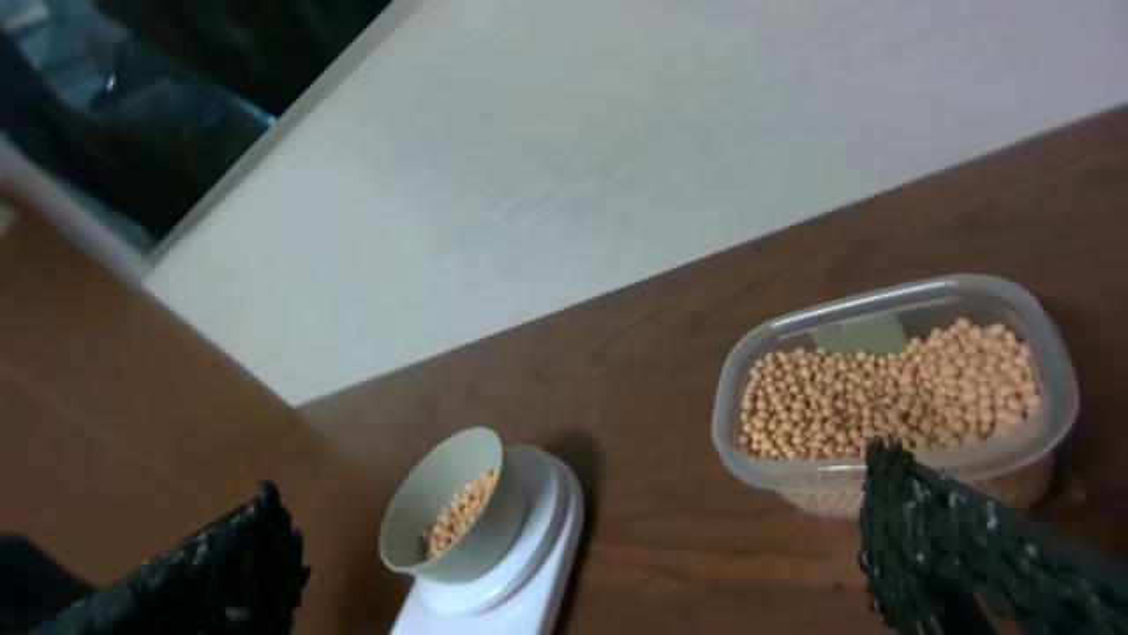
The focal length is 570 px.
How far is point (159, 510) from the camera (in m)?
0.952
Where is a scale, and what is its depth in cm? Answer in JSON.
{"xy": [506, 602], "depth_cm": 39.2}
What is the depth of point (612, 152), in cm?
55.3
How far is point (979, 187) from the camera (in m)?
0.437
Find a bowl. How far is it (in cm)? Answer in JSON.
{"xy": [471, 452], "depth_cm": 47.0}
